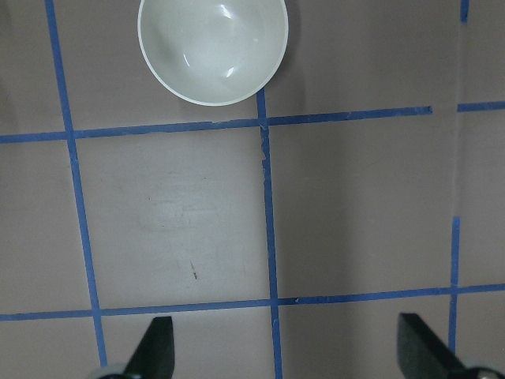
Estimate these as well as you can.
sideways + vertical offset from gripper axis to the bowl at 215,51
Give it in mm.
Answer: 61 to the left and 190 up
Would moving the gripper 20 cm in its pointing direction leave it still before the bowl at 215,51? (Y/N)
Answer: Y
